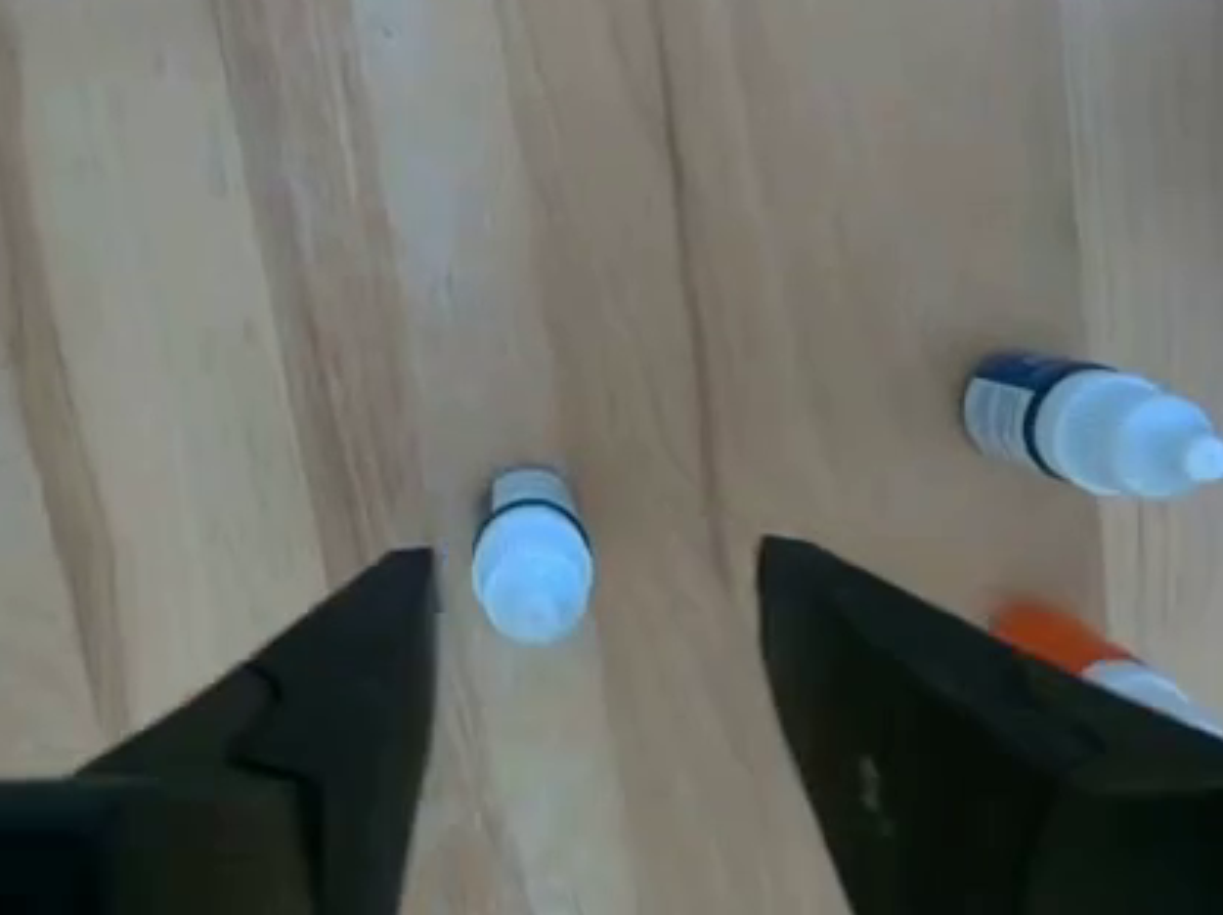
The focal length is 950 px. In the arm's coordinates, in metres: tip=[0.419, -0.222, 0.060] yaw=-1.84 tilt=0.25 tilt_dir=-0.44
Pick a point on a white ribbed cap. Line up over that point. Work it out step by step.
White ribbed cap: pixel (532, 564)
Going straight down, the gripper lands at: (573, 528)
Error right in the picture ≈ -0.006 m
Error up in the picture ≈ -0.004 m
Picture right, in the arm's axes = (cos(yaw), sin(yaw)) = (cos(-1.84), sin(-1.84)) = (-0.266, -0.964)
Picture up, in the arm's axes = (-sin(yaw), cos(yaw)) = (0.964, -0.266)
Move = error right * picture right + error up * picture up = -0.006 * (-0.266, -0.964) + (-0.004) * (0.964, -0.266) = (-0.002, 0.007) m
New position = tip + move = (0.419, -0.222) + (-0.002, 0.007) = (0.417, -0.215) m
Length of the move = sqrt((-0.002)^2 + 0.007^2) = 0.007 m
Lined up already (within 0.02 m)? 0.007 < 0.02, so yes
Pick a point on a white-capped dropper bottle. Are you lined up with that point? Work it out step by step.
White-capped dropper bottle: pixel (1066, 417)
Going straight down, the gripper lands at: (573, 528)
Error right in the picture ≈ 0.070 m
Error up in the picture ≈ 0.013 m
Picture right, in the arm's axes = (cos(yaw), sin(yaw)) = (cos(-1.84), sin(-1.84)) = (-0.266, -0.964)
Picture up, in the arm's axes = (-sin(yaw), cos(yaw)) = (0.964, -0.266)
Move = error right * picture right + error up * picture up = 0.070 * (-0.266, -0.964) + 0.013 * (0.964, -0.266) = (-0.006, -0.071) m
New position = tip + move = (0.419, -0.222) + (-0.006, -0.071) = (0.413, -0.293) m
Length of the move = sqrt((-0.006)^2 + (-0.071)^2) = 0.071 m
Lined up (within 0.02 m)? 0.071 >= 0.02, so no
